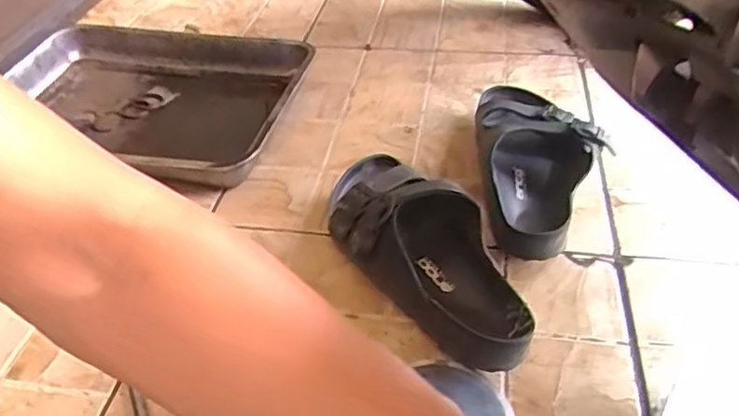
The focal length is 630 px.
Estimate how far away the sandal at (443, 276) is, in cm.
56.0
